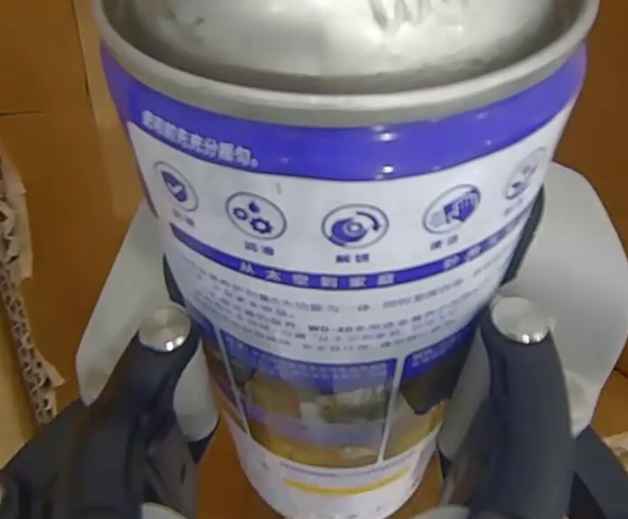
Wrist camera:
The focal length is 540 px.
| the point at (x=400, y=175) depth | 2.3 inches |
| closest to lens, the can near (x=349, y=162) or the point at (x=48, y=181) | The can near (x=349, y=162) |
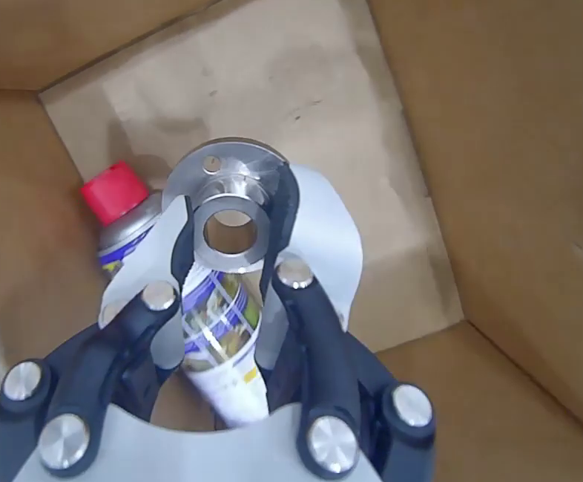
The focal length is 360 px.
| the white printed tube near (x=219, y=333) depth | 8.2 inches |
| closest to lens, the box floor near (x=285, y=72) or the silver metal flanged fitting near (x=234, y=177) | The silver metal flanged fitting |
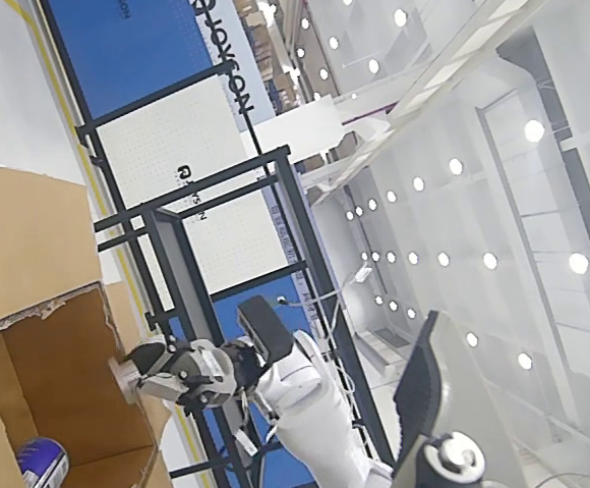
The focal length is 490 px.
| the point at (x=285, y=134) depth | 201.3 inches |
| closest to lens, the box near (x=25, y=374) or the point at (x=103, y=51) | The box near (x=25, y=374) |
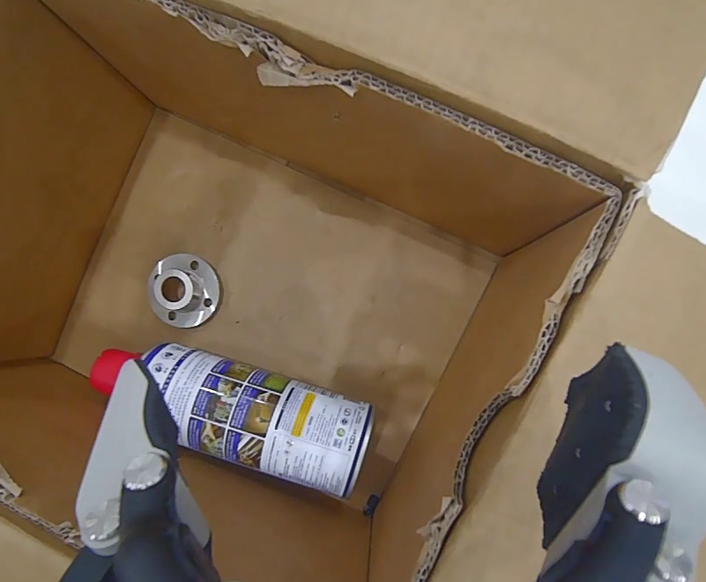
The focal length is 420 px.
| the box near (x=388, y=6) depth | 6.4 inches |
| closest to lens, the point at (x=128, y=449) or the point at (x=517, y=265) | The point at (x=128, y=449) |
